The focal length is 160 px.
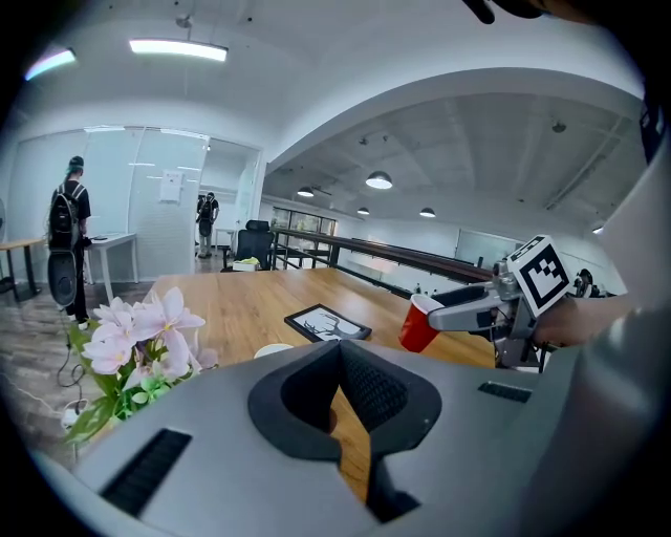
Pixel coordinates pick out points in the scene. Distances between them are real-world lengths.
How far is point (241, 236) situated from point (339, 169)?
155.67 inches

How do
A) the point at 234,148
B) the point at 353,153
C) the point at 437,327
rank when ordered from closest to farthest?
the point at 437,327 < the point at 234,148 < the point at 353,153

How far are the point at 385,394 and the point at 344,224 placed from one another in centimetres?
624.0

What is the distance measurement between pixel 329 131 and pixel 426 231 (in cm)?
478.3

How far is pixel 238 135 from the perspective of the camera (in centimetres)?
200.1

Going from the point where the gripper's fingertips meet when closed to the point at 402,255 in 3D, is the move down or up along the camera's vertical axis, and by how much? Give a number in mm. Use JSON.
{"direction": "up", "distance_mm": 109}

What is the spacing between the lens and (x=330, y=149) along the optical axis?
3.570 meters

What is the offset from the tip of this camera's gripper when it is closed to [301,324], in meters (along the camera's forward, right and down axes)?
(0.304, -0.101, 0.110)

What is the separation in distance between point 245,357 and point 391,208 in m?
6.049

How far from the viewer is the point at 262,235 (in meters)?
2.129

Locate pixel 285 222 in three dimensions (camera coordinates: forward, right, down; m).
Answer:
(5.667, -1.853, -1.576)

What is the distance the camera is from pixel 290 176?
5110 mm

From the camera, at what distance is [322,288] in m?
0.726

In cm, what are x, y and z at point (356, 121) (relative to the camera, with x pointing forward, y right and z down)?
(122.1, 21.1, -140.3)

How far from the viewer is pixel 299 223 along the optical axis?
586.3 centimetres

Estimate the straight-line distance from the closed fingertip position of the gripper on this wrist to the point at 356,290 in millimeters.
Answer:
697

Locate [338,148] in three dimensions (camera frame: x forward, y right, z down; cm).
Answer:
(348.3, 7.1, -295.6)

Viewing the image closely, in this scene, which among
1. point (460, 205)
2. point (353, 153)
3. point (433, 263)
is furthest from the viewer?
point (460, 205)

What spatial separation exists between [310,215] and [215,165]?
11.924ft

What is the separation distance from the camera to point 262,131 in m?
2.217

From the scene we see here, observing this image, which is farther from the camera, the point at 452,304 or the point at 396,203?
the point at 396,203

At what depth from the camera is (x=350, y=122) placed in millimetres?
1255

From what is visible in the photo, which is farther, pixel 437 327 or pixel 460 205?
pixel 460 205

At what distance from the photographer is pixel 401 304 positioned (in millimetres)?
690

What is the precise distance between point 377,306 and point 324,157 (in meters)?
4.733

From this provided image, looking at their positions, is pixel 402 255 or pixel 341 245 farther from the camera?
pixel 341 245

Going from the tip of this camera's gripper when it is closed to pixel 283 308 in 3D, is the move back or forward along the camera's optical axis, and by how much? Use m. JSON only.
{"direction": "forward", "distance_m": 0.386}
